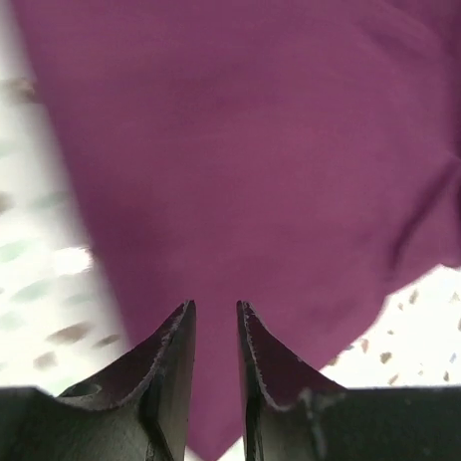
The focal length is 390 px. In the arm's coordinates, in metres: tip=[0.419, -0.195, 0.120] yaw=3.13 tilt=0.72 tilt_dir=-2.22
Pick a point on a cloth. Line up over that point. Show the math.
Cloth: at (262, 149)
Where the gripper would land: (163, 258)
Gap right in the image ≈ 0.058 m
Gap up in the image ≈ 0.055 m
Image right, in the arm's axes = (cos(yaw), sin(yaw)) = (cos(3.13), sin(3.13)) = (-1.000, 0.012)
Image up, in the arm's axes = (-sin(yaw), cos(yaw)) = (-0.012, -1.000)
Move = gap right × image right + gap up × image up = 0.058 × (-1.000, 0.012) + 0.055 × (-0.012, -1.000) = (-0.059, -0.054) m
New position = tip + move = (0.419, -0.195) + (-0.059, -0.054) = (0.360, -0.249) m
Length of the move = √((-0.059)² + (-0.054)²) = 0.080 m
Already lined up (within 0.02 m)? 0.080 ≥ 0.02, so no
